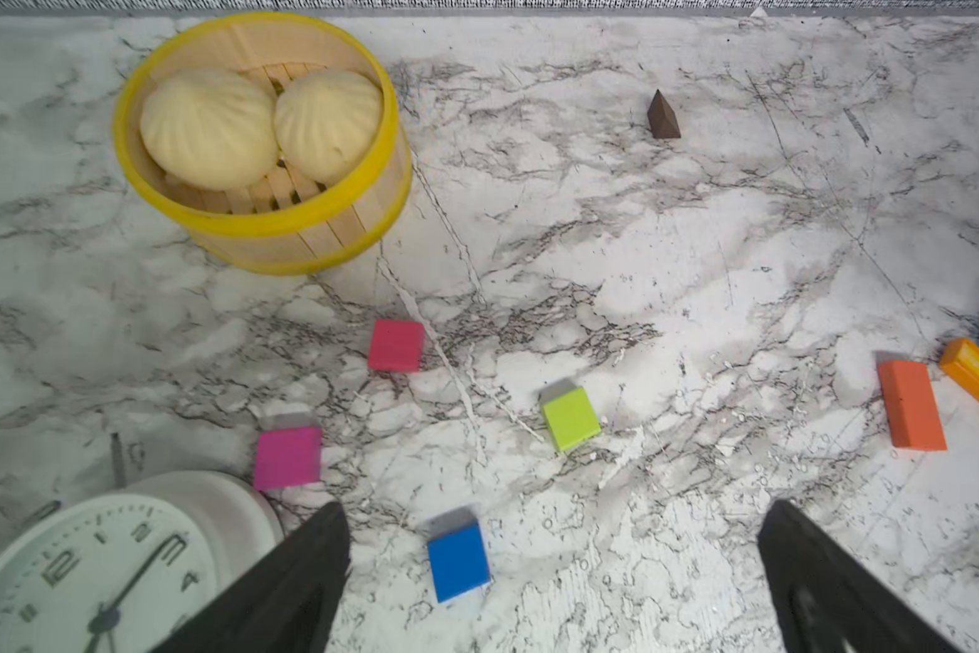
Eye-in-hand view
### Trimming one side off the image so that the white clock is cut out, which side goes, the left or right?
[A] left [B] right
A

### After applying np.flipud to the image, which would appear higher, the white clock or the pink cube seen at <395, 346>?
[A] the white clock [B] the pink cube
A

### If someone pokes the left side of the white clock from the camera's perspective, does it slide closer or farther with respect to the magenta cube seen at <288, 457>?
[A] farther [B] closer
B

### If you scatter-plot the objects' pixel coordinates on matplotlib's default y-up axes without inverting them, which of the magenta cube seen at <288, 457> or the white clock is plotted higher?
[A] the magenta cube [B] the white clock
B

